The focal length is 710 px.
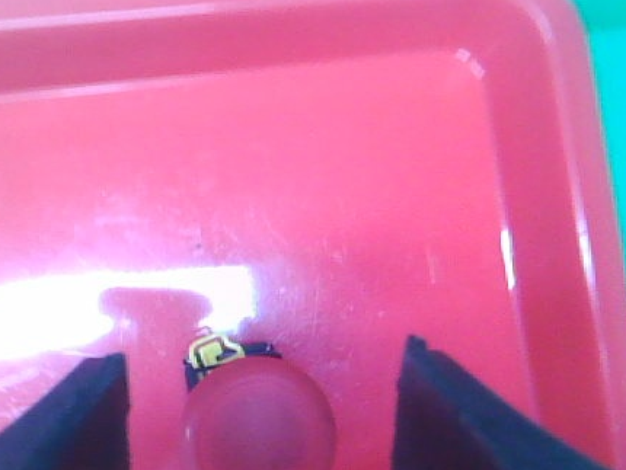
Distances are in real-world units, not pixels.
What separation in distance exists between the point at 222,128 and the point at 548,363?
0.456 feet

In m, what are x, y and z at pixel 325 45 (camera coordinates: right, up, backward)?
(0.004, 0.066, -0.252)

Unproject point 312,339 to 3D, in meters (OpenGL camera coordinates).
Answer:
(0.000, -0.036, -0.247)

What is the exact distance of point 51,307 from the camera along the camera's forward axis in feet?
0.76

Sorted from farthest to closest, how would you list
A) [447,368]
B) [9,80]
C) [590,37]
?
[590,37] > [9,80] > [447,368]

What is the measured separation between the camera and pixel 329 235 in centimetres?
25.2

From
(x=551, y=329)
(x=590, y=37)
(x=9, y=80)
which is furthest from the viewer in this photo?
(x=590, y=37)

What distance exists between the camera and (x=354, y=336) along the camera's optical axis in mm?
250

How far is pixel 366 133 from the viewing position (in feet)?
0.85

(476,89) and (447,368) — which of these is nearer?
(447,368)

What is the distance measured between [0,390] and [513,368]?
0.573 ft

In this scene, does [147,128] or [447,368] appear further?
[147,128]

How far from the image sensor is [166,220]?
0.797ft

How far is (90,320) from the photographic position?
234mm

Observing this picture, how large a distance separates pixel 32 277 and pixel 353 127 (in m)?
0.12

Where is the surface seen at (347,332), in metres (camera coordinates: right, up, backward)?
(0.012, -0.034, -0.250)

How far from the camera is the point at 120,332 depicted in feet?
0.77

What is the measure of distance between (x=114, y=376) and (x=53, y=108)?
0.16 meters

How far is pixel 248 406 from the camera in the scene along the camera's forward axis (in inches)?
6.66

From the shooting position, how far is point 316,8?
234 mm

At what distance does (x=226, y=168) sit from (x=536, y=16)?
11.4cm

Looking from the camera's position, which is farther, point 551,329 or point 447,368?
point 551,329

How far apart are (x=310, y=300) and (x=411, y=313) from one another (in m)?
0.04
